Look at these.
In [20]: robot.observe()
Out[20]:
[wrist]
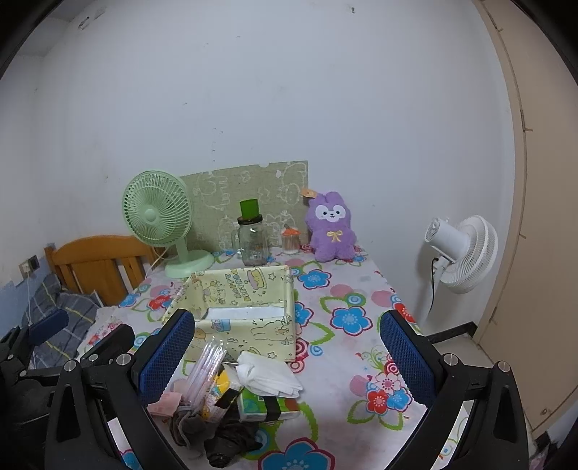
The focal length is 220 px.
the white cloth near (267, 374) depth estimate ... 231 millimeters
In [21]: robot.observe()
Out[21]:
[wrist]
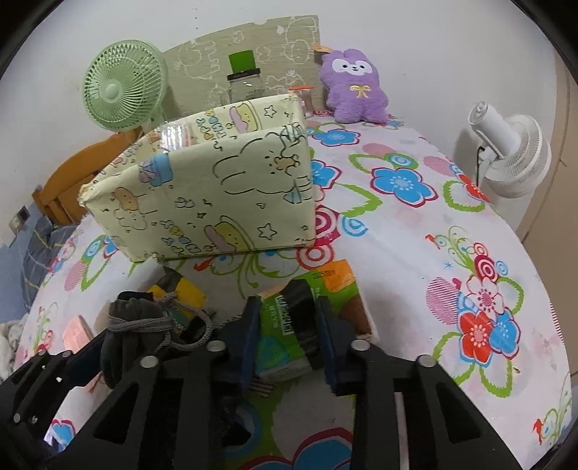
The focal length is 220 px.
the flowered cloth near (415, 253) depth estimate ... 155 millimeters
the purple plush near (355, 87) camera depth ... 348 millimeters
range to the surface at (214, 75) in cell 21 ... 426 millimeters
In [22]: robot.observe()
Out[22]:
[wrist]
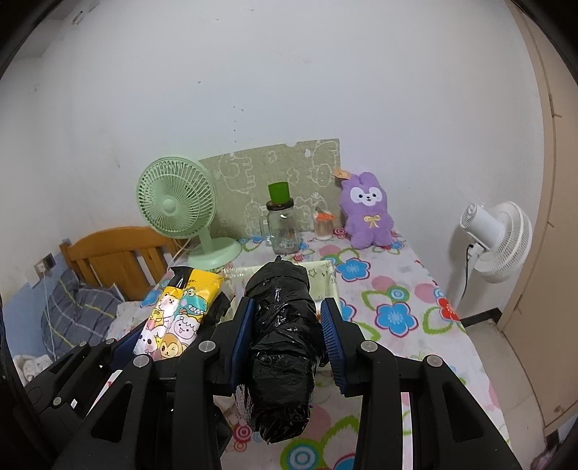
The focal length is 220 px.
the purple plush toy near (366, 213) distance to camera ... 542 millimeters
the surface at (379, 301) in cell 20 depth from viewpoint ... 428 millimeters
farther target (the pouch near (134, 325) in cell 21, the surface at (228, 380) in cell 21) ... The pouch near (134, 325) in cell 21
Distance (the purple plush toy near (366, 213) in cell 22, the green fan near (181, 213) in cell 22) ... 453 millimeters
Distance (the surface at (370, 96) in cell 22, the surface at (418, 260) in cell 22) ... 472 millimeters
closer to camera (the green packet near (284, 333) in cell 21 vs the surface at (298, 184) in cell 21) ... The green packet near (284, 333) in cell 21
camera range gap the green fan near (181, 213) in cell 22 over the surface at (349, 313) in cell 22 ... 91 millimeters
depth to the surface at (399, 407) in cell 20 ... 207 millimeters
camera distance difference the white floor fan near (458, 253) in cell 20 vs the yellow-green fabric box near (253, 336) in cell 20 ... 291 millimeters
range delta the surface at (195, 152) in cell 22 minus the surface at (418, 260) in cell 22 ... 135 millimeters
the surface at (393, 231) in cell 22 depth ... 617 millimeters
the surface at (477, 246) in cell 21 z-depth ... 145 millimeters
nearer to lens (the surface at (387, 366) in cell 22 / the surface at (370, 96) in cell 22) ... The surface at (387, 366) in cell 22
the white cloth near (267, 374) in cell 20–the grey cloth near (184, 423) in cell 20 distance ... 122 millimeters
